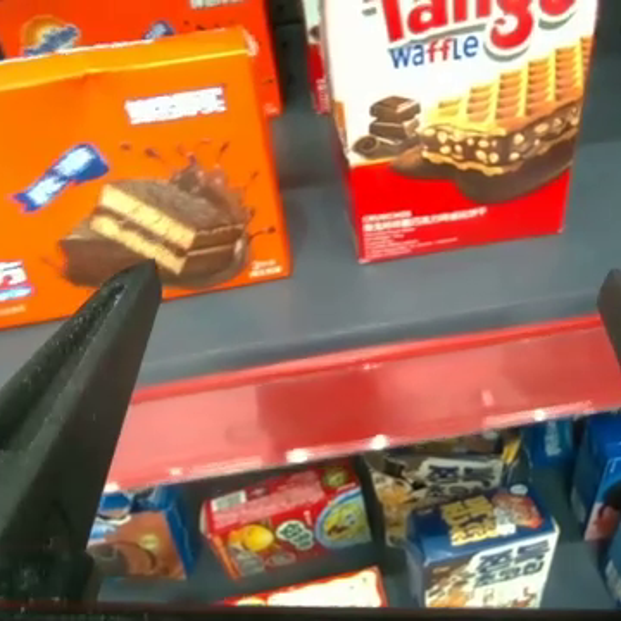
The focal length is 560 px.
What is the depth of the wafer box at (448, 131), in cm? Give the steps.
Actual size ≈ 9.9 cm
Endpoints: (338, 131), (578, 131)
Apparent size = 578 − 338 = 240 px
Depth = focal length × actual size ÷ apparent size = 560 × 9.9 ÷ 240 = 23.1 cm
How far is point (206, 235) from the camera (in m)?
0.234
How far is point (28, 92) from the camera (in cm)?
19.1
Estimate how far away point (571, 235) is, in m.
0.257
